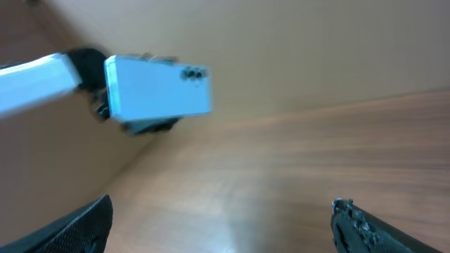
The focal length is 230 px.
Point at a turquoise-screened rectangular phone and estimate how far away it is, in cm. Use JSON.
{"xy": [158, 88], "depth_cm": 26.4}
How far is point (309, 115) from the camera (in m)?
0.638
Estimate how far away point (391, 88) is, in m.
0.536
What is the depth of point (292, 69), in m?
0.629
